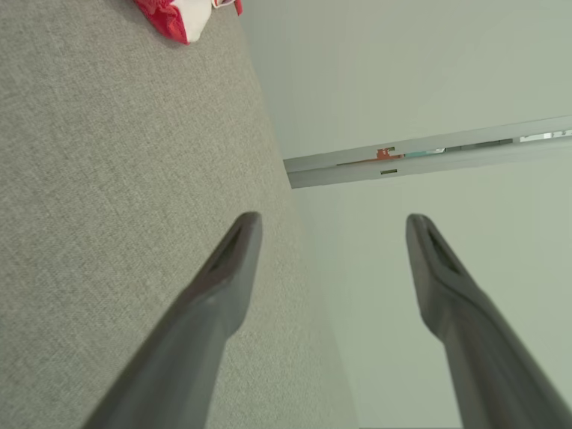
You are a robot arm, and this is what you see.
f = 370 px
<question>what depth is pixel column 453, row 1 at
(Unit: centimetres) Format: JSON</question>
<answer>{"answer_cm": 57.9}</answer>
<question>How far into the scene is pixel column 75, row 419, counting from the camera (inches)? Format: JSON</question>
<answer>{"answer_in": 6.6}</answer>
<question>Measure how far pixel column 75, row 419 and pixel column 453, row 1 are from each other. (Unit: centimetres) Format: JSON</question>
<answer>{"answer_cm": 71.6}</answer>
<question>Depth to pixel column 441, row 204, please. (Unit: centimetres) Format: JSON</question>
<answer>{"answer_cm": 79.3}</answer>
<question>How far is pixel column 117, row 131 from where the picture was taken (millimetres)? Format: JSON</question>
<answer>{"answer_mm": 199}</answer>
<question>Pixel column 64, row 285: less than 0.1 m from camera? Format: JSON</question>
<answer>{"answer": false}</answer>
